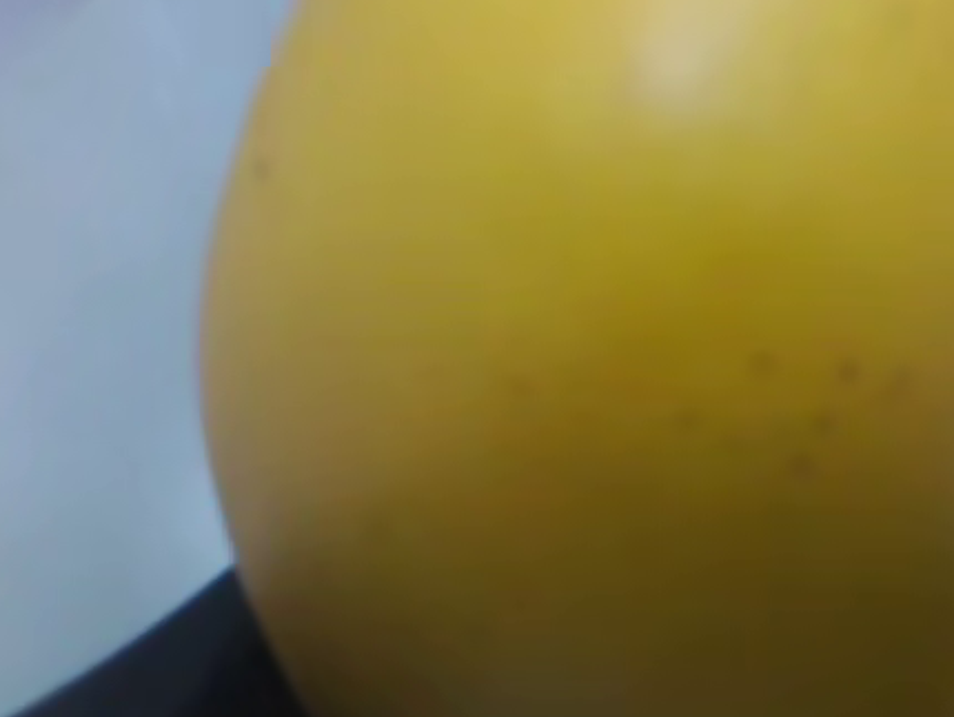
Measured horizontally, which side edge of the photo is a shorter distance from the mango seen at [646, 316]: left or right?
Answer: Right.
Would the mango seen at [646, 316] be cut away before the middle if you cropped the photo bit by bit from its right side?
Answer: Yes.
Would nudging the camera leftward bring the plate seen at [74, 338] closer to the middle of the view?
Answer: Yes.
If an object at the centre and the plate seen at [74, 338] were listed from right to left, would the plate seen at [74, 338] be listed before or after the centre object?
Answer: After.
